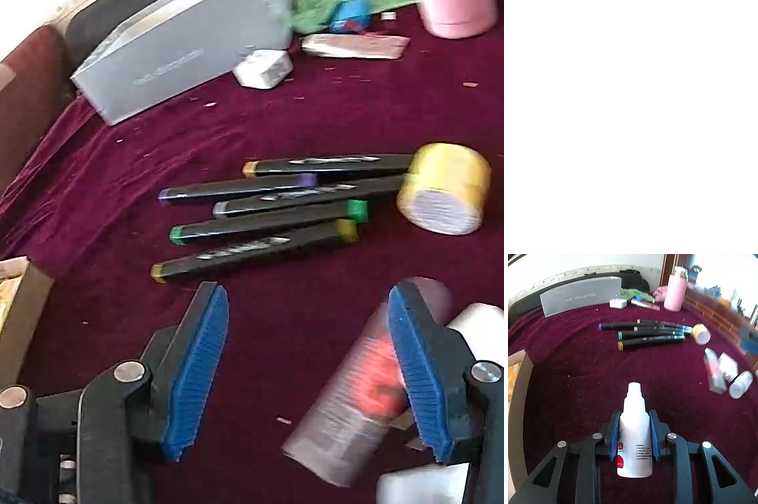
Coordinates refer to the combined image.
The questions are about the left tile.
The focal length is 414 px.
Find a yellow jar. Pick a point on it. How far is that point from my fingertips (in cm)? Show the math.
Where the fingertips would meet: at (308, 304), depth: about 12.9 cm
Yellow jar: at (447, 189), depth: about 19.1 cm
Forward = object depth - fingertip depth = 19.1 - 12.9 = 6.2 cm
Right of the fingertips: about 6.7 cm
Down from the fingertips: about -3.8 cm
Total distance = sqrt(forward^2 + right^2 + down^2) = sqrt(6.2^2 + 6.7^2 + (-3.8)^2) = 9.9 cm
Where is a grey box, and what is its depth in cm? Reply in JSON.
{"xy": [186, 45], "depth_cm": 44.2}
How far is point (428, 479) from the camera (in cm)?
12.1
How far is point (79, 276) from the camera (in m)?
0.338
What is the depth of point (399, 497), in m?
0.120
